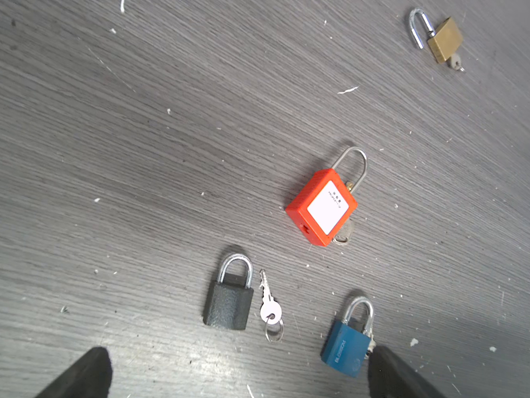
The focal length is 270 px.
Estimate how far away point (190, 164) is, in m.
0.19
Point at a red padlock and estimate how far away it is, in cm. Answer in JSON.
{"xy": [322, 206], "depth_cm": 20.6}
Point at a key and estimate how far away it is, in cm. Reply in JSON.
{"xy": [272, 308], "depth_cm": 21.3}
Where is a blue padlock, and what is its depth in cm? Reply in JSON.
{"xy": [346, 352], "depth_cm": 22.4}
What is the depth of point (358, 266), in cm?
24.5
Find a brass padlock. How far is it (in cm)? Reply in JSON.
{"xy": [444, 37], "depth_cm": 26.8}
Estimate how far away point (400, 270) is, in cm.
26.3
